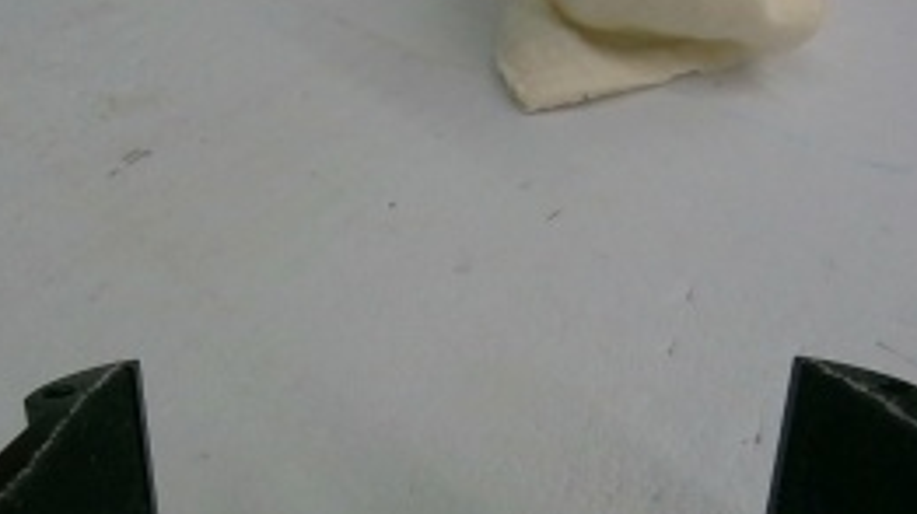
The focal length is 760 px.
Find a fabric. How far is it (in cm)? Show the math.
Location: (624, 19)
Endpoints: (502, 31), (813, 31)
Size in pixels = 813 - 502 = 311 px
True size ~ 9.3 cm
Distance = focal length * true size / size in pixels = 760 * 9.3 / 311 = 22.7 cm
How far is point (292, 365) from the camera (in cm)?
17.5
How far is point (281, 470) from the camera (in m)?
0.158
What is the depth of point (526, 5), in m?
0.248
